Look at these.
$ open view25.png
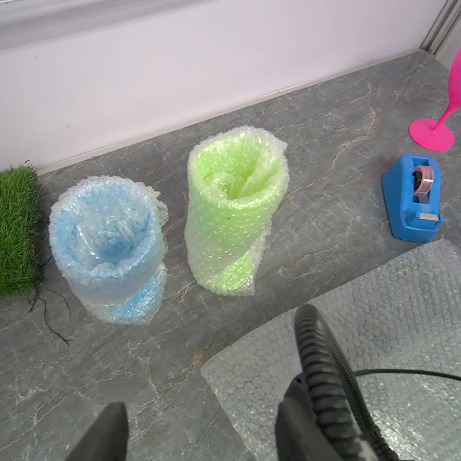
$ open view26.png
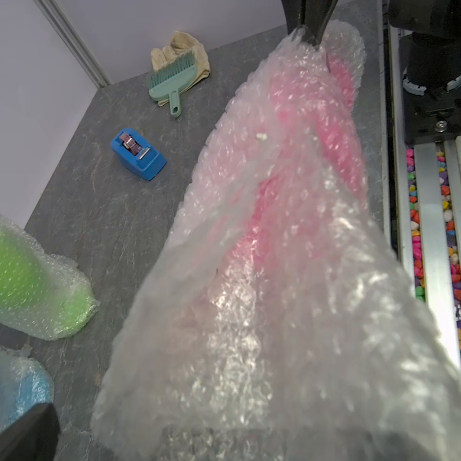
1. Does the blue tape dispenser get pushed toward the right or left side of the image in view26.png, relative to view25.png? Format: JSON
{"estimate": "left"}
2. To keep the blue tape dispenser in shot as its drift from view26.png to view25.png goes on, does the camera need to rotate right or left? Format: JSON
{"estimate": "right"}
